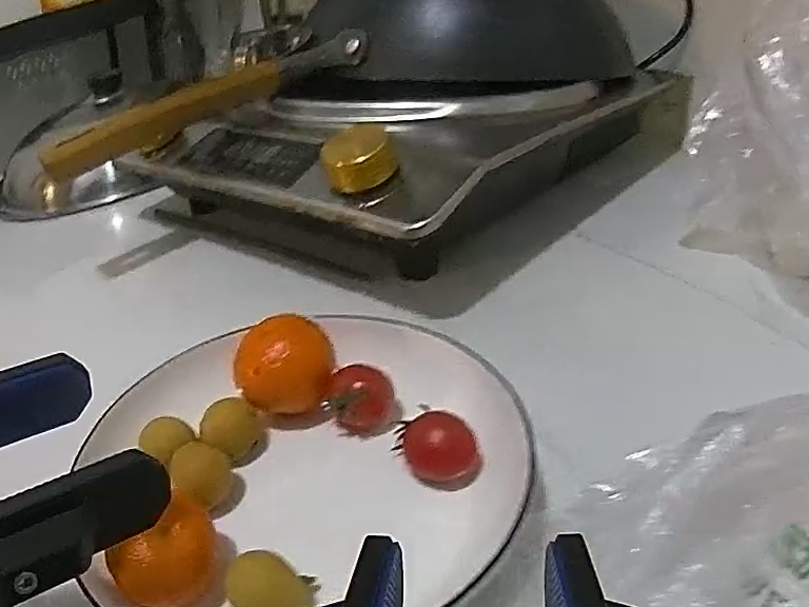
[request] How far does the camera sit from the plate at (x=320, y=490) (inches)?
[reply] I'd estimate 9.6 inches.
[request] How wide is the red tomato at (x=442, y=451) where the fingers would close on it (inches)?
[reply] Close to 1.0 inches.
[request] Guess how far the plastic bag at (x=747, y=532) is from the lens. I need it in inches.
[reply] Its depth is about 8.5 inches.
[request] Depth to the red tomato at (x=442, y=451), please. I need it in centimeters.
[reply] I'd say 23.5 centimeters.
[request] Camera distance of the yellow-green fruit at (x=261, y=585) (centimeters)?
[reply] Its depth is about 18.6 centimeters.
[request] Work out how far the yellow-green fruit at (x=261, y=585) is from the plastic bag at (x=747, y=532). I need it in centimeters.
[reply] Roughly 16.7 centimeters in a straight line.
